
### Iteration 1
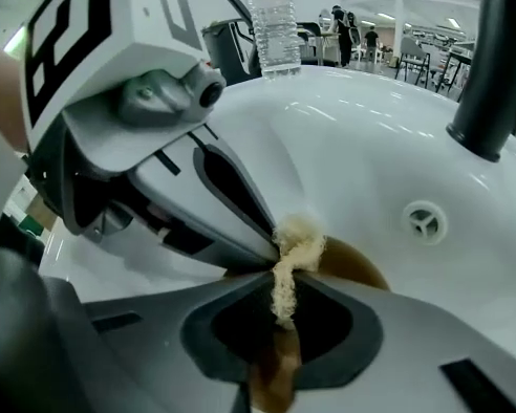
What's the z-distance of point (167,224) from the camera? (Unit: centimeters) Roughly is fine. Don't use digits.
nine centimetres

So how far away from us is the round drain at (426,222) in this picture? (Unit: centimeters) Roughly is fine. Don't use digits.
six centimetres


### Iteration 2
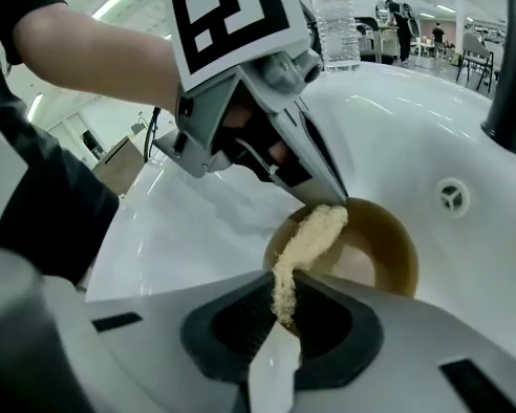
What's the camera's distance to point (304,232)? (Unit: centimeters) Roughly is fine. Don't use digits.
eleven centimetres

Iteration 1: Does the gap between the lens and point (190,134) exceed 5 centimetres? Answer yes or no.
yes

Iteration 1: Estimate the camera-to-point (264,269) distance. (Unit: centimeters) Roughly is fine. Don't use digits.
eleven centimetres

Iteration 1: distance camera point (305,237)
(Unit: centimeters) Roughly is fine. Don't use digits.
ten centimetres

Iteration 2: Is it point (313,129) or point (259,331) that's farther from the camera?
point (313,129)

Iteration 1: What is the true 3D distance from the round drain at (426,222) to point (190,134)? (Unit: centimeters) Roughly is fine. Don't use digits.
sixteen centimetres

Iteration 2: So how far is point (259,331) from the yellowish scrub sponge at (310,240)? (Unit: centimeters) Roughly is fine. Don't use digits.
seven centimetres

